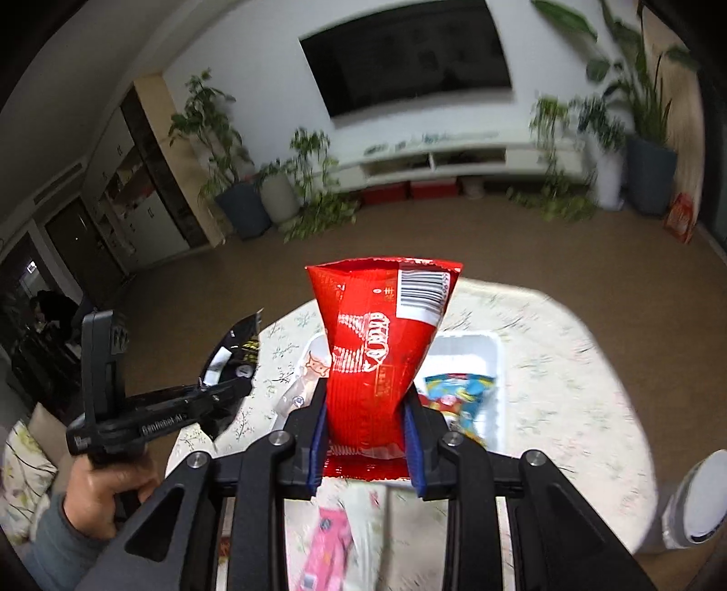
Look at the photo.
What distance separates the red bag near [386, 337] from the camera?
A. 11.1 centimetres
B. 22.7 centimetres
A

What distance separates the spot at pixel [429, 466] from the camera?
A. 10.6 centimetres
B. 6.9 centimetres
B

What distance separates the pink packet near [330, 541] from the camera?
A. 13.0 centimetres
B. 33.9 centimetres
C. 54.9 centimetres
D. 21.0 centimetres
D

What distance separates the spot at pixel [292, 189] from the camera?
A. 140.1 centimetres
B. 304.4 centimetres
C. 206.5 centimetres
C

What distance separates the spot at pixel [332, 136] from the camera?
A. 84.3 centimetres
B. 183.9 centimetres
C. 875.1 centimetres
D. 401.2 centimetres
B

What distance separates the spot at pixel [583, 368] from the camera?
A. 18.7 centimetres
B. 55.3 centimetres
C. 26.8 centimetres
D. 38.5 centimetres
C

